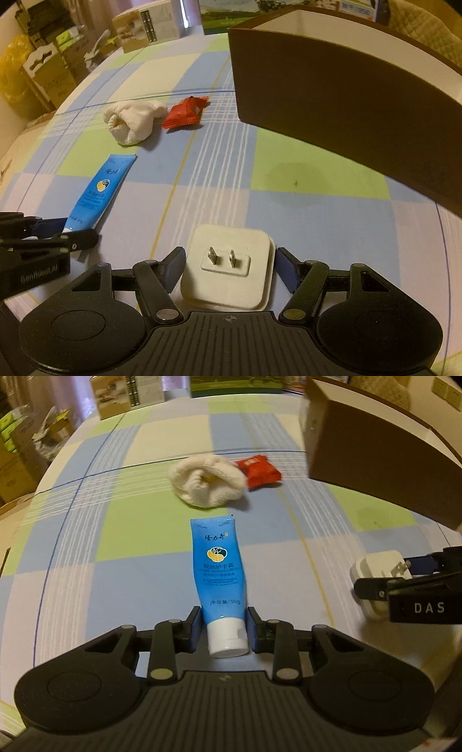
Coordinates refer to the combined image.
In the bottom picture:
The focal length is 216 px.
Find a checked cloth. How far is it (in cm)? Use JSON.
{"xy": [139, 527], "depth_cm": 22.2}
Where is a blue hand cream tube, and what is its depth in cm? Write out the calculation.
Location: (218, 570)
Edge pixels: (196, 590), (245, 582)
Apparent span = sqrt((245 - 196)^2 + (590 - 582)^2) = 50 px
Actual span: about 3.7 cm
Distance from the camera = focal length * actual span / apparent span = 216 * 3.7 / 50 = 16.0 cm
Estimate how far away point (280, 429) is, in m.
0.348
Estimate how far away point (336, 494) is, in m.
0.253
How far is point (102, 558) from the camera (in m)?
0.200
